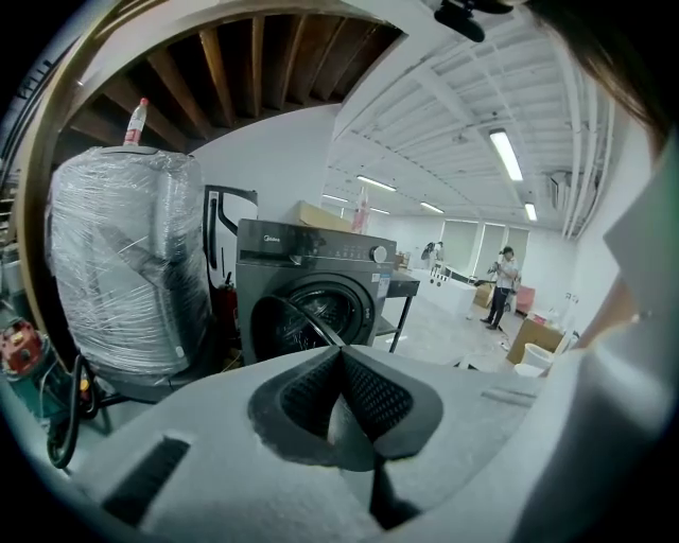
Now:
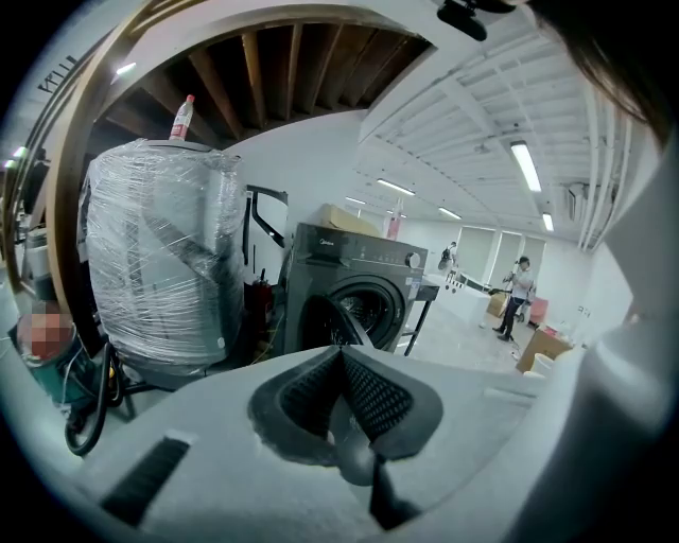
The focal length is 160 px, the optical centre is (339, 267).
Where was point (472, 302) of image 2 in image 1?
[458, 295]
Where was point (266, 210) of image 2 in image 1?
[234, 211]
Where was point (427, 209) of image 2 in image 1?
[409, 204]
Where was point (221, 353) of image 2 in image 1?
[183, 362]
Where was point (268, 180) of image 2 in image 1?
[237, 180]
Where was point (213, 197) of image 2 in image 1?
[161, 200]
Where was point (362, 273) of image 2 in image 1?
[318, 271]
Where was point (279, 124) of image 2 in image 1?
[249, 122]
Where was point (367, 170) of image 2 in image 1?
[346, 166]
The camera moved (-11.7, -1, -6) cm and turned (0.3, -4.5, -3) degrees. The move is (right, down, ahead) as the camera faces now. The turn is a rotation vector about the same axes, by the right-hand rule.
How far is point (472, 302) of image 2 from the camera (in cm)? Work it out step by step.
Match in image 1: (458, 295)
Lens distortion: too large to triangulate
Depth ≈ 261.2 cm
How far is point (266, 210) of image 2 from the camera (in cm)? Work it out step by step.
Match in image 1: (234, 211)
Lens distortion: too large to triangulate
Depth ≈ 120.6 cm
